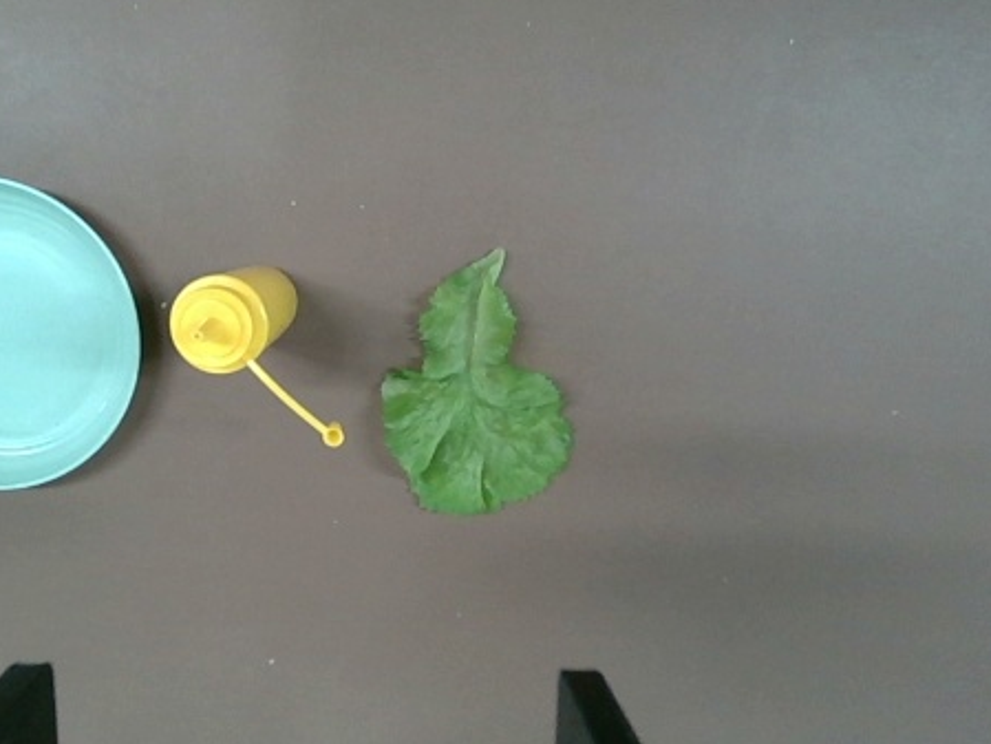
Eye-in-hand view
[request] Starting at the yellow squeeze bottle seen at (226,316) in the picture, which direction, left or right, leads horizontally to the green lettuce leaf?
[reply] right
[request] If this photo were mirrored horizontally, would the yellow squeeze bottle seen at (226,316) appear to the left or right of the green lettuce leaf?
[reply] right
